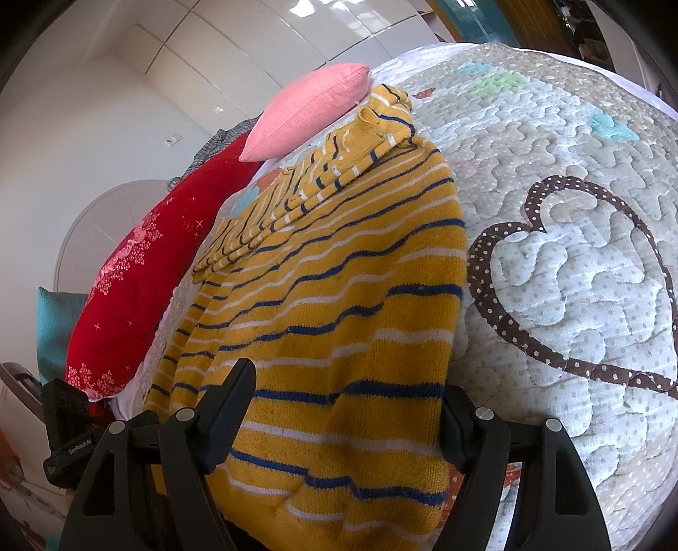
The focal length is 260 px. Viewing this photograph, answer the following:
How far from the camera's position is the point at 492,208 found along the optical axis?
0.402 feet

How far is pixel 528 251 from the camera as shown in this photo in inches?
3.78

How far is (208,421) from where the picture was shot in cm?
7.1

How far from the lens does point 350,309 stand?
13.4 centimetres

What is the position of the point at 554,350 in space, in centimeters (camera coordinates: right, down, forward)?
(8.2, 2.2, 7.0)

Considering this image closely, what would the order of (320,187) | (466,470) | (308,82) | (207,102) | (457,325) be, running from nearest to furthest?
1. (466,470)
2. (457,325)
3. (320,187)
4. (308,82)
5. (207,102)

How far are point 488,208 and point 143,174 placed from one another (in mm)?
2118

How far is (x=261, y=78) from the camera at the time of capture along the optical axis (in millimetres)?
1552

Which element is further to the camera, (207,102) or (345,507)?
(207,102)

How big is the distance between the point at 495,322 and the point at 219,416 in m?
0.112

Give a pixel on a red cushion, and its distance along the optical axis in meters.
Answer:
(139, 276), 0.548 meters

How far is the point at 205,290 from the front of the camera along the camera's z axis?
333mm

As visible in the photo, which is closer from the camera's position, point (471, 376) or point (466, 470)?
point (466, 470)

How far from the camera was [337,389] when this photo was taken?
0.112m

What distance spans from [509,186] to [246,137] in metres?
1.239

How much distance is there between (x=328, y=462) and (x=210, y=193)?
834 millimetres

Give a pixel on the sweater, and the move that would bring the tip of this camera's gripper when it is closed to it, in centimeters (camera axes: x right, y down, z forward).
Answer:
(339,297), offset (0.1, -3.3, 2.0)

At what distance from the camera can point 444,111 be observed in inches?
9.10

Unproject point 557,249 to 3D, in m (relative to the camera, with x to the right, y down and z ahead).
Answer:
(0.101, -0.020, 0.085)
